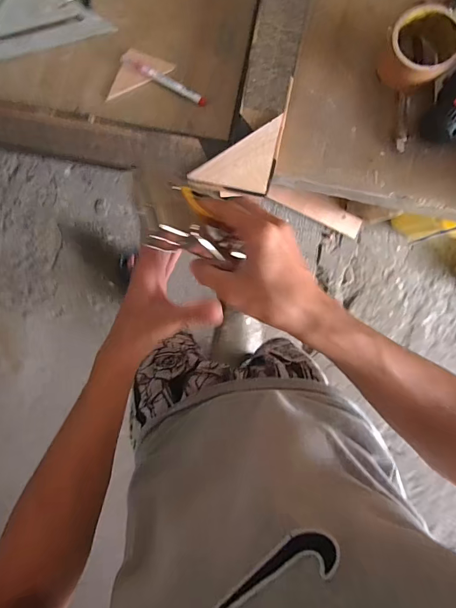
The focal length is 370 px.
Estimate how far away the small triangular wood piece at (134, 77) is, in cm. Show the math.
Edges: (105, 98), (175, 65)
True size parallel to the image plane ≈ 11.6 cm
Size in the image = √((175 − 105)² + (98 − 65)²) = 77 px
Distance = focal length × true size ÷ size in the image = 370 × 11.6 ÷ 77 = 55.7 cm
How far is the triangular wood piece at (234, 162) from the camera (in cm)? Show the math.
Edges: (187, 180), (285, 117)
True size parallel to the image plane ≈ 15.9 cm
Size in the image = √((285 − 187)² + (180 − 117)²) = 117 px
Distance = focal length × true size ÷ size in the image = 370 × 15.9 ÷ 117 = 50.3 cm
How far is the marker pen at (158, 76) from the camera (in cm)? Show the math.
Edges: (122, 57), (204, 104)
True size parallel to the image plane ≈ 14.1 cm
Size in the image = √((204 − 122)² + (104 − 57)²) = 95 px
Distance = focal length × true size ÷ size in the image = 370 × 14.1 ÷ 95 = 54.9 cm
